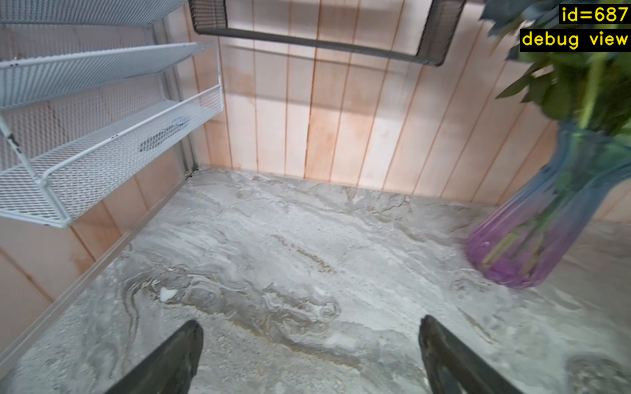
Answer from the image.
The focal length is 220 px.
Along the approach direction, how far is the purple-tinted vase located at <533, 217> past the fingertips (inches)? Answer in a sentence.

The approach depth from the fingertips to the purple-tinted vase located at <533, 217> is about 7.4 in.

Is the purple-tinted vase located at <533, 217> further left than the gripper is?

no

